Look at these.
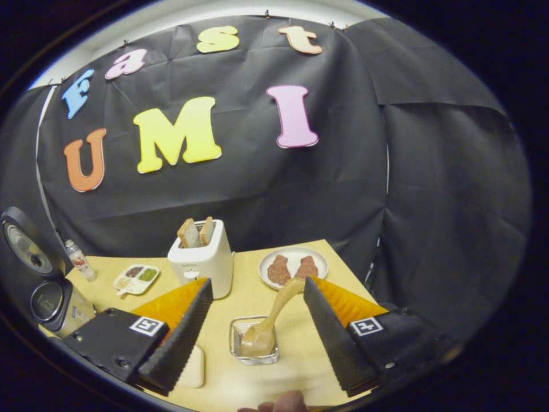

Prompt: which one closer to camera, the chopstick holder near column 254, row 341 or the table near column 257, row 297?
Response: Closer: the chopstick holder

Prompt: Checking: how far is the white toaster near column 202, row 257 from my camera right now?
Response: About 36.6cm.

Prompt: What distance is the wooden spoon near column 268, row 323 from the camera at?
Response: It's 23.2cm away.

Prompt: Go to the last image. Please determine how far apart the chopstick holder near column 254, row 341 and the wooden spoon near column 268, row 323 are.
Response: ~4.5cm

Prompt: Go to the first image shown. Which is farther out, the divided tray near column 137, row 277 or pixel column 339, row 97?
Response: Looks like pixel column 339, row 97.

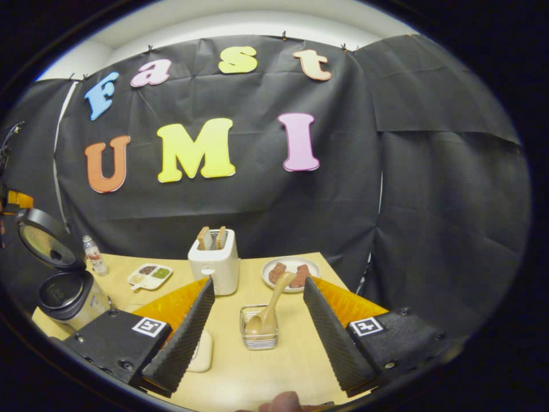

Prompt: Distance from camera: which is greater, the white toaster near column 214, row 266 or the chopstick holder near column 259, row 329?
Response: The white toaster is deeper.

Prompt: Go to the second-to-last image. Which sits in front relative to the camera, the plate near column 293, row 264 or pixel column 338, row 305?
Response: Pixel column 338, row 305 is the nearer one.

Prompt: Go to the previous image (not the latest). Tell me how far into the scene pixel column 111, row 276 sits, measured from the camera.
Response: 43.2cm, roughly.

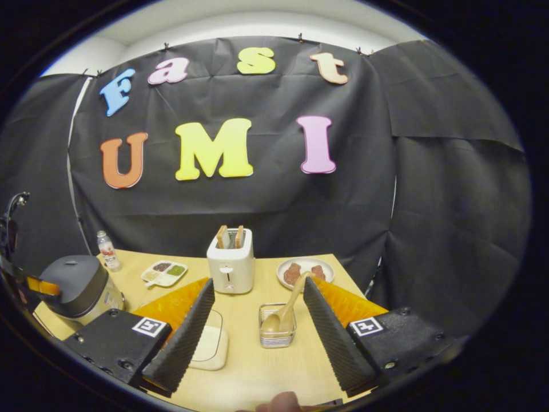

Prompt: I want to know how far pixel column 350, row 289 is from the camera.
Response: It's 50.9cm away.

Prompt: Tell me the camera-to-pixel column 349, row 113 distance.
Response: 79.6cm from the camera.

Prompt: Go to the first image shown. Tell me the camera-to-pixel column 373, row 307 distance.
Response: Its depth is about 8.5cm.

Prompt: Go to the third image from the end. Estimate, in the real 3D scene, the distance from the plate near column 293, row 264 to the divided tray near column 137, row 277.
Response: Just about 53.1cm.

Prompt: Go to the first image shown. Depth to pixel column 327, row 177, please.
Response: About 75.0cm from the camera.

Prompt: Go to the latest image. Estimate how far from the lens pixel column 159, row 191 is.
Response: The camera is 74.7cm from pixel column 159, row 191.

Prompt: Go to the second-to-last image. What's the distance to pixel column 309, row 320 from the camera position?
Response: Somewhere near 38.7cm.

